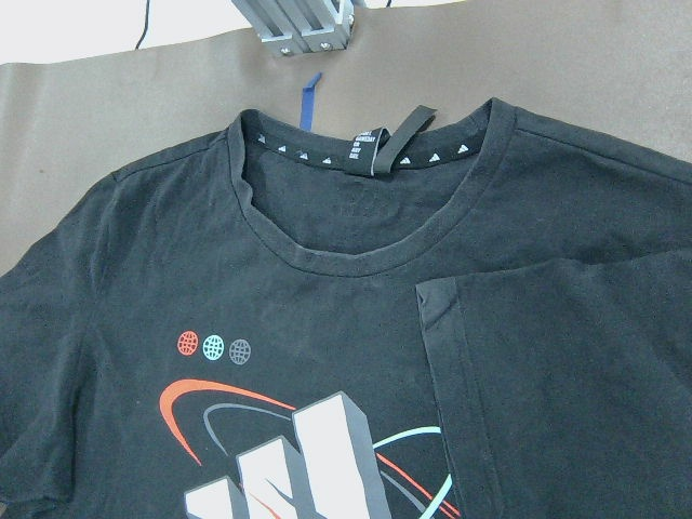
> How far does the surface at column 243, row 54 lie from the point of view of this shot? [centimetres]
41.0 centimetres.
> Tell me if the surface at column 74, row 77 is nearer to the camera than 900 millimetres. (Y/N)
Y
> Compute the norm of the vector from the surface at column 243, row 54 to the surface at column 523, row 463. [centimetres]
About 36.0 centimetres apart.
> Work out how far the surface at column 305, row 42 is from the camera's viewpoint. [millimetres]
About 371 millimetres from the camera.
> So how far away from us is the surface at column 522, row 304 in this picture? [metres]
About 0.290 metres.
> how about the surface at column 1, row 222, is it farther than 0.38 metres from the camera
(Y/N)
Y
